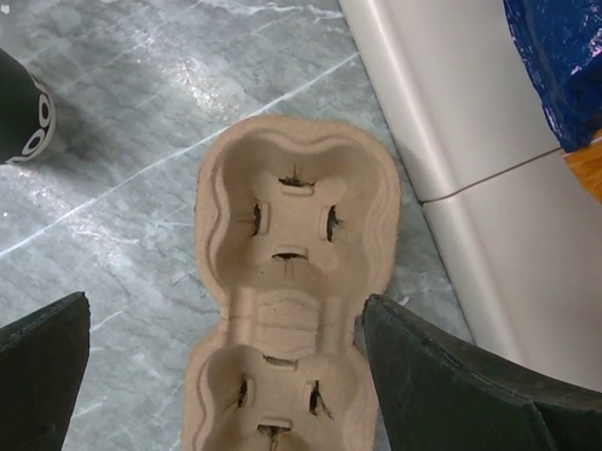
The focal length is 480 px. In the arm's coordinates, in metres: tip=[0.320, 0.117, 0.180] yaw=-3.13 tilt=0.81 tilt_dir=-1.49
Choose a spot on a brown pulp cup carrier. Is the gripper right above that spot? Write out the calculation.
Brown pulp cup carrier: pixel (300, 195)
Spot straight below the gripper: (253, 262)
Error right in the picture ≈ 0.027 m
Error up in the picture ≈ 0.040 m
Picture right, in the arm's axes = (cos(yaw), sin(yaw)) = (cos(-3.13), sin(-3.13)) = (-1.000, -0.012)
Picture up, in the arm's axes = (-sin(yaw), cos(yaw)) = (0.012, -1.000)
Move = error right × picture right + error up × picture up = 0.027 × (-1.000, -0.012) + 0.040 × (0.012, -1.000) = (-0.027, -0.040) m
Target = tip + move = (0.320, 0.117) + (-0.027, -0.040) = (0.293, 0.077) m
Distance to move = √((-0.027)² + (-0.040)²) = 0.048 m
Lined up (within 0.02 m)? 0.048 ≥ 0.02, so no
